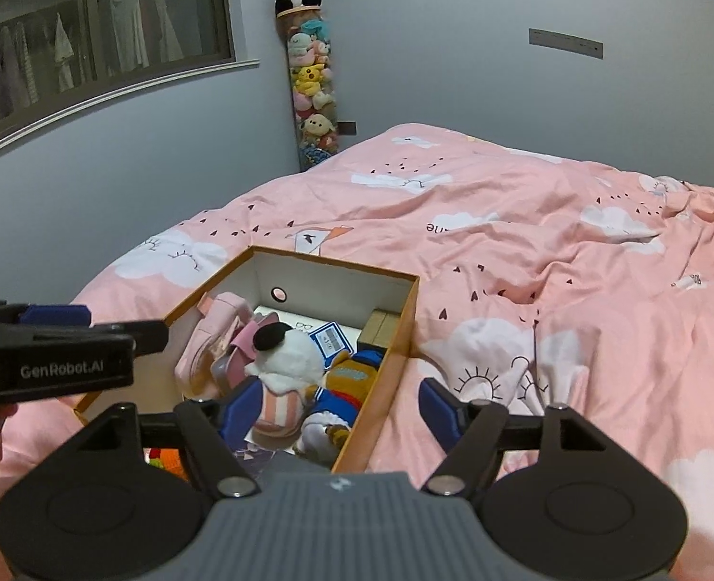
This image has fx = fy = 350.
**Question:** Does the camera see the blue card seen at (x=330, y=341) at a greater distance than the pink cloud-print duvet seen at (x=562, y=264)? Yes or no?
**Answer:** No.

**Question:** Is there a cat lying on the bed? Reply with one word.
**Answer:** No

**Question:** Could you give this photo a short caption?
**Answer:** Box of soft toys on a bed

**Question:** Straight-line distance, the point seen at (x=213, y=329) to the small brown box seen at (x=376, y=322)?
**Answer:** About 17.7 cm.

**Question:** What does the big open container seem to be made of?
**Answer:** It seems to be made of cardboard.

